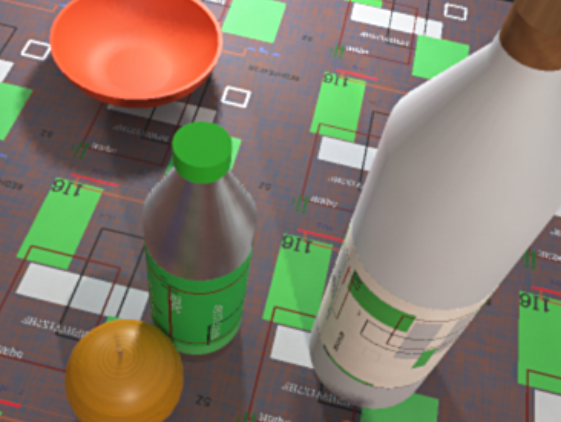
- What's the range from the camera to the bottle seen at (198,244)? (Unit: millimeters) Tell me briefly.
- 370 millimeters from the camera.
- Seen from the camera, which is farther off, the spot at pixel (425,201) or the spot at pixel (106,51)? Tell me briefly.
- The spot at pixel (106,51) is the farther one.
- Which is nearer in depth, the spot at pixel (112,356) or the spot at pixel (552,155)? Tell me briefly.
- It's the spot at pixel (552,155).
